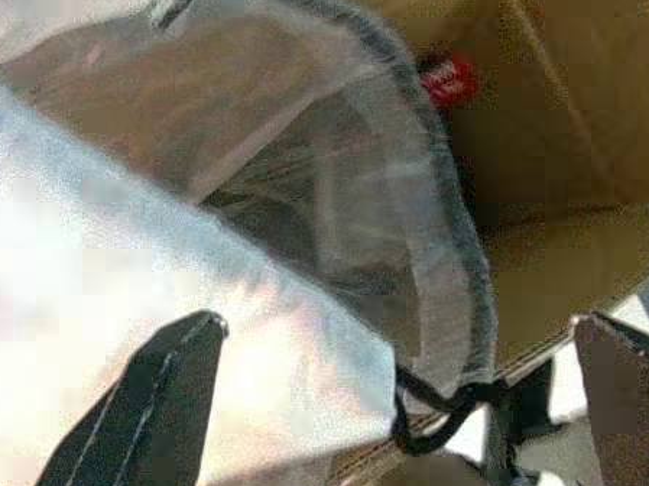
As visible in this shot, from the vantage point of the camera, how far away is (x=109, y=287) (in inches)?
4.67

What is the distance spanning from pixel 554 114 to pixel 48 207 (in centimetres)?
45.2

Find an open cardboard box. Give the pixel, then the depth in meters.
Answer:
(578, 141), 0.468 meters

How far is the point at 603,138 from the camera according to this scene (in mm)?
440

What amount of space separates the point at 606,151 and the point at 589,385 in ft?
1.284

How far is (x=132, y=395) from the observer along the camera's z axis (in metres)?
0.080

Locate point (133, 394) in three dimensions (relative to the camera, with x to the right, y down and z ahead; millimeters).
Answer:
(-26, 20, 80)

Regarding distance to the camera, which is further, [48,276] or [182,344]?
[48,276]

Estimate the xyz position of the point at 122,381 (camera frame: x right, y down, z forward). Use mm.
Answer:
(-28, 19, 81)

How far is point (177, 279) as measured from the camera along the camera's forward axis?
0.125 metres

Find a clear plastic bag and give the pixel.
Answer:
[187,256]

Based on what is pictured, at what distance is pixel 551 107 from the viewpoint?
1.574ft

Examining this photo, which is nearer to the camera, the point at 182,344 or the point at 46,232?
the point at 182,344

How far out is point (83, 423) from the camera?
0.243ft

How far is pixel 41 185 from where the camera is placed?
11.1 centimetres

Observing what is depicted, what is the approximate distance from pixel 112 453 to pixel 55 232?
56 mm

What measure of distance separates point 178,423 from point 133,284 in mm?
43

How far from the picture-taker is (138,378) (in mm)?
83

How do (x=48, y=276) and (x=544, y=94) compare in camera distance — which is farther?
(x=544, y=94)
